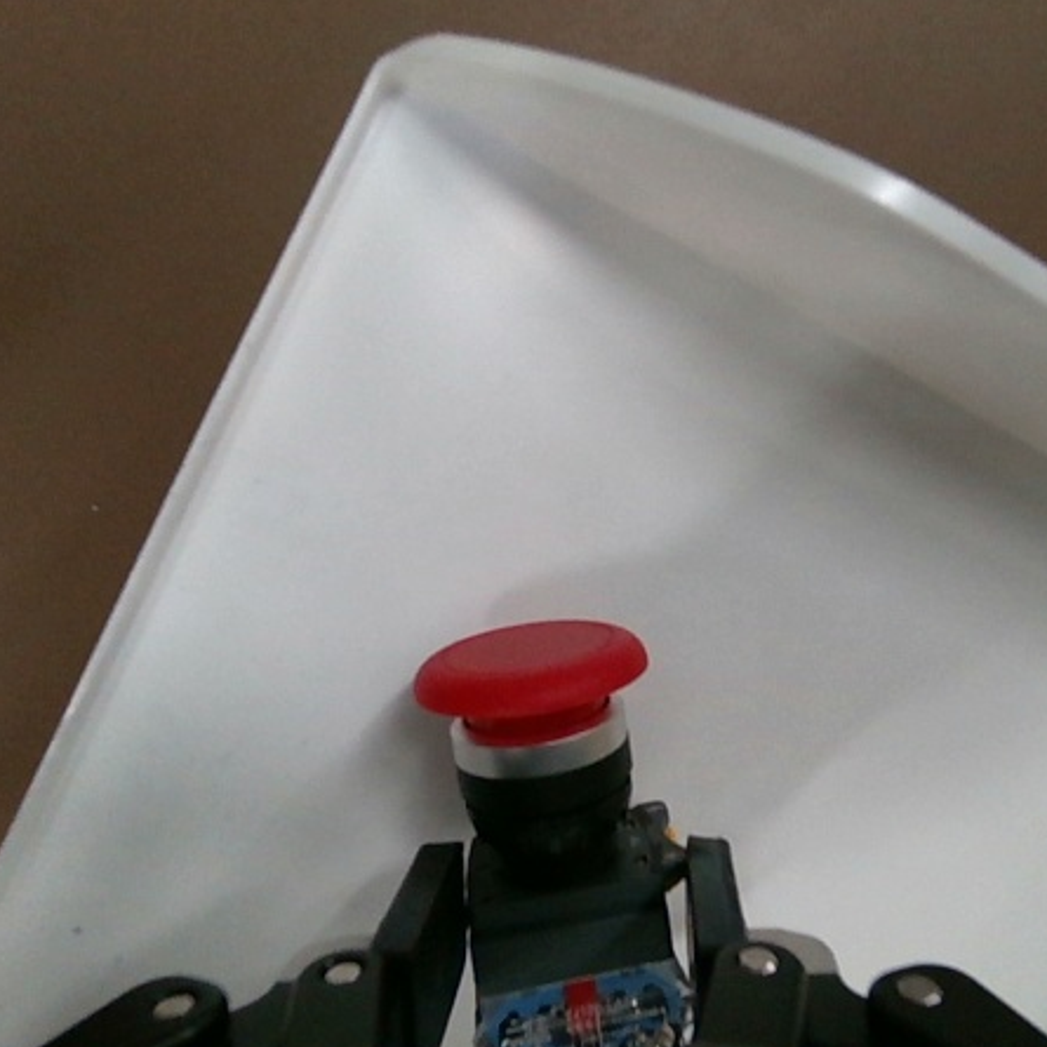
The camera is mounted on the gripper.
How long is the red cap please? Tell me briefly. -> The estimated length of the red cap is 4.0 centimetres.
